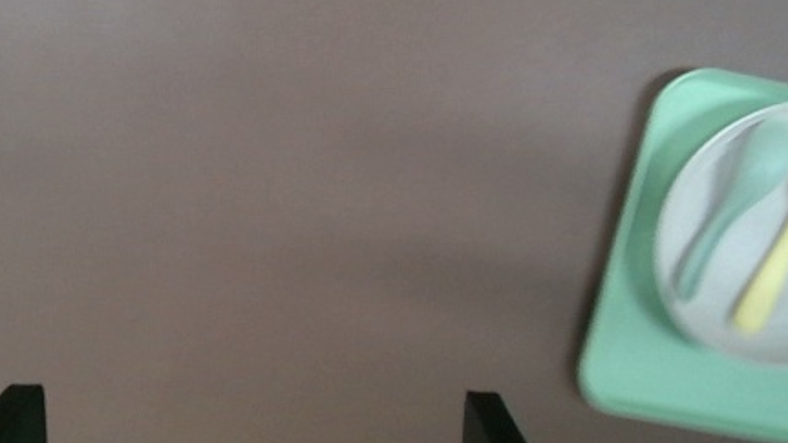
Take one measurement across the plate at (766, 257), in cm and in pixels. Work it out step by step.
True size ≈ 19.2 cm
Opposite edges: (766, 108), (766, 363)
Apparent size = 363 - 108 = 255 px
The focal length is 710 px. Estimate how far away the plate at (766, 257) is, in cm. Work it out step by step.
Distance = focal length * true size / apparent size = 710 * 19.2 / 255 = 53.5 cm
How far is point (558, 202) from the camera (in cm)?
52.8
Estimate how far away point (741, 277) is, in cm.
52.8
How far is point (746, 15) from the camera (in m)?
0.511
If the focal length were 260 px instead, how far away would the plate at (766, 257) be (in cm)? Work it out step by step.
Distance = focal length * true size / apparent size = 260 * 19.2 / 255 = 19.6 cm
